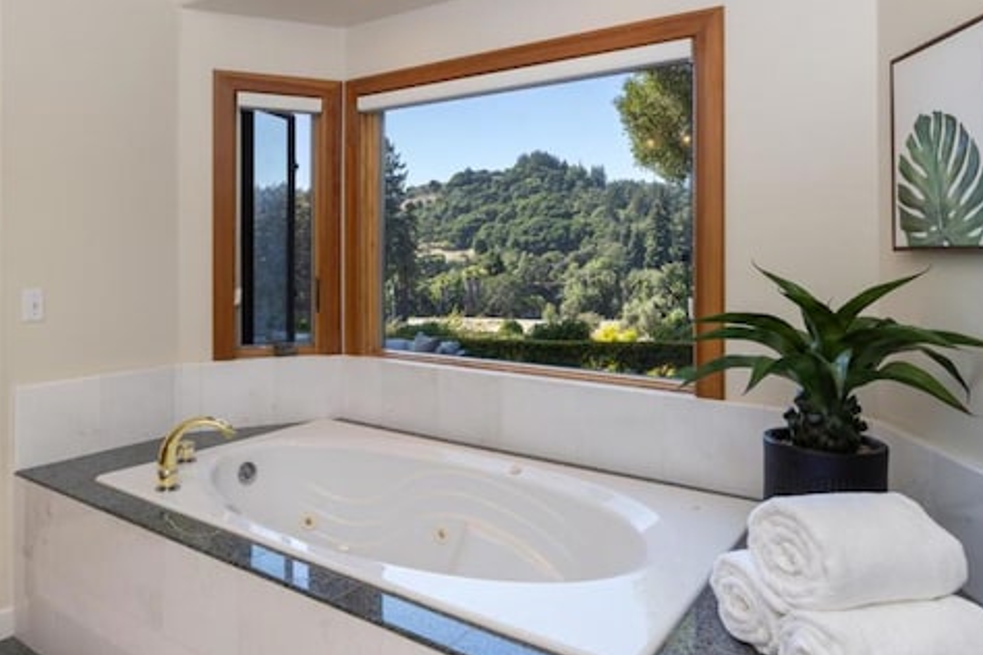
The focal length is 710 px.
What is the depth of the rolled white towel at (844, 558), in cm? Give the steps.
Opposite edges: (750, 556), (959, 542)
Physical span ≈ 35.8 cm
Span in the image = √((959 - 750)² + (556 - 542)²) = 209 px
Depth = focal length · physical span / span in the image = 710 · 35.8 / 209 = 121.6 cm
